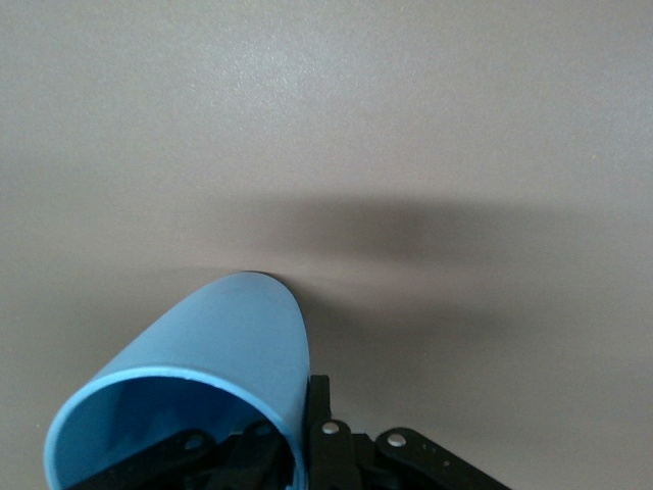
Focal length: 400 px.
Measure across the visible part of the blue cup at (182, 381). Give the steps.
True size ≈ 6.5 cm
Edges: (89, 381), (307, 381)
Size in pixels = 307 - 89 = 218 px
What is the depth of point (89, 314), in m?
0.219
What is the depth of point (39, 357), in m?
0.228
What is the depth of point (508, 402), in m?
0.229
